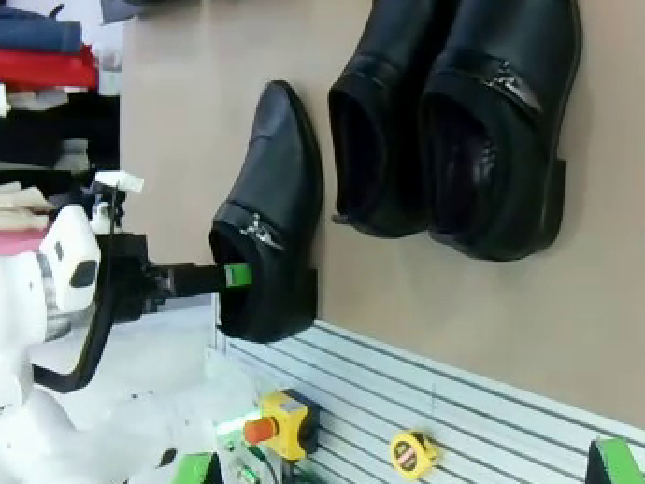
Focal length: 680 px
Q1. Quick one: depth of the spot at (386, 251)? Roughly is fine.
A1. about 25 in

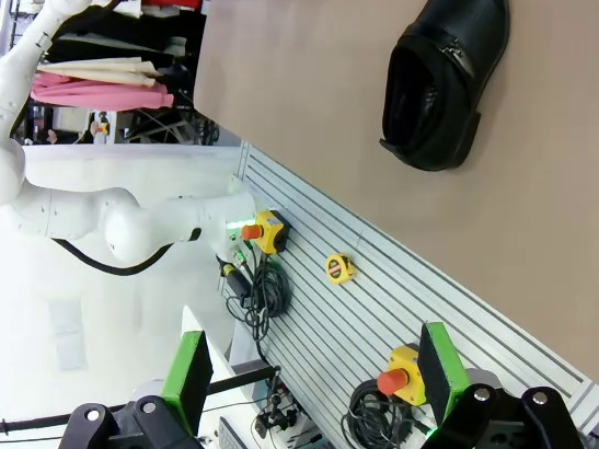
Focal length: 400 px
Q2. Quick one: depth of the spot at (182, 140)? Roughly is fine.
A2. about 138 in

